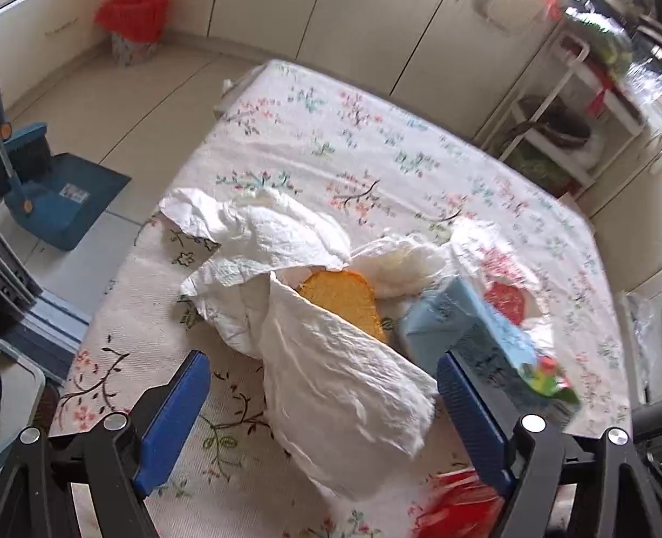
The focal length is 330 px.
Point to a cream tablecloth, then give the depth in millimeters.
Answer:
[377, 157], 275 millimeters

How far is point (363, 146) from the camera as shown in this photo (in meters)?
0.276

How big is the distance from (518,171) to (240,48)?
1.078 meters

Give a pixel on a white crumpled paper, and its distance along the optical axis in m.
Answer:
(323, 346), 0.125 m

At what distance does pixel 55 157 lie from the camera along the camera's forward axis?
586 millimetres

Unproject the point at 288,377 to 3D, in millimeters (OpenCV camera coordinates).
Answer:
(-17, 44, 130)

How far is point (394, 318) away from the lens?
7.90 inches

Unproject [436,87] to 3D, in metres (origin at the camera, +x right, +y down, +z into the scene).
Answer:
(0.375, -0.637, 1.007)

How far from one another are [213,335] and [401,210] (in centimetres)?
16.8

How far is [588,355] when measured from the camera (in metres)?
0.254

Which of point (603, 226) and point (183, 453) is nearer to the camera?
point (183, 453)

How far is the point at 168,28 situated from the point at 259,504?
144.5cm

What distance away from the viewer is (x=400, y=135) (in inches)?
12.11

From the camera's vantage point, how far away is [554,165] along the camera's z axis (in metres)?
0.876

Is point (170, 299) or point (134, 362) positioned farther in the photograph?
point (170, 299)

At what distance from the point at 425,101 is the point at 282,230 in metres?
1.135

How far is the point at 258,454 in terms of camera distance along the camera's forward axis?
0.135 meters

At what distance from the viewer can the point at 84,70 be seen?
78.3 centimetres

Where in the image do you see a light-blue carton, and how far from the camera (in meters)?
(475, 336), 0.154 meters
